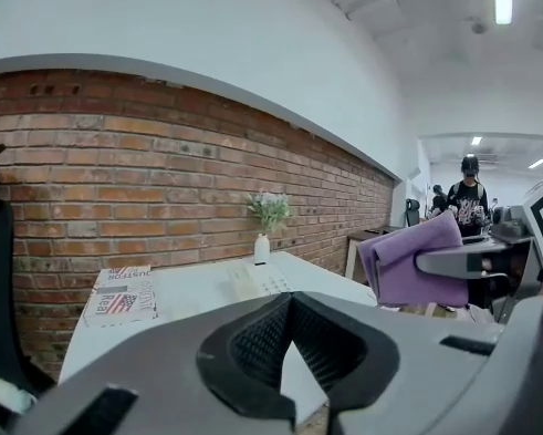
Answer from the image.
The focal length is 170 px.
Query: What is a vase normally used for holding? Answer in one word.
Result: Flowers
Query: Measure how far the cloth located at (394, 269) and the spot at pixel (345, 234) are from each other. Answer in centimetres. Leave out the unit.
Result: 123.7
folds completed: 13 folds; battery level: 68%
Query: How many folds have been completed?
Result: 13 folds
Query: What distance separates the spot at pixel (324, 103) from the camera (centimetres)? Leave out the unit.
Result: 77.3
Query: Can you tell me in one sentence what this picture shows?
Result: A gripper holds a purple cloth near a white table with a flower vase and a flat printed box, beside a brick wall, while people stand in the background.
Query: Which has the larger depth value, the spot at pixel (176, 175) or the cloth located at (394, 269)?
Result: spot at pixel (176, 175)
Query: Depth estimate for the spot at pixel (398, 168), please. Answer in centimetres. Leave out the unit.
Result: 171.4
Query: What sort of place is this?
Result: It is an indoor room with a brick-patterned wall and a white table.
